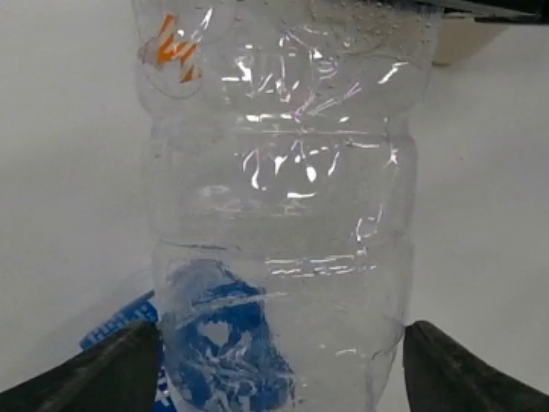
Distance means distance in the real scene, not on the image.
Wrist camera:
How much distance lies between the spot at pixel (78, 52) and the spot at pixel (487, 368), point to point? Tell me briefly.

Best guess: 30.2 centimeters.

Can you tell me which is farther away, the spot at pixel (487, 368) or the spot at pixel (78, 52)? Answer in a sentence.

The spot at pixel (78, 52) is deeper.

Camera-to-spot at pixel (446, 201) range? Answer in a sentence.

It's about 42.2 centimeters away.

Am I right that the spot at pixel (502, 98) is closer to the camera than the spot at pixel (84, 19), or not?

No.

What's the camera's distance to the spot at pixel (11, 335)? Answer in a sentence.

That's 26.3 centimeters.

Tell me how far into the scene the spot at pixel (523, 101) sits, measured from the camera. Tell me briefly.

Close to 51.9 centimeters.

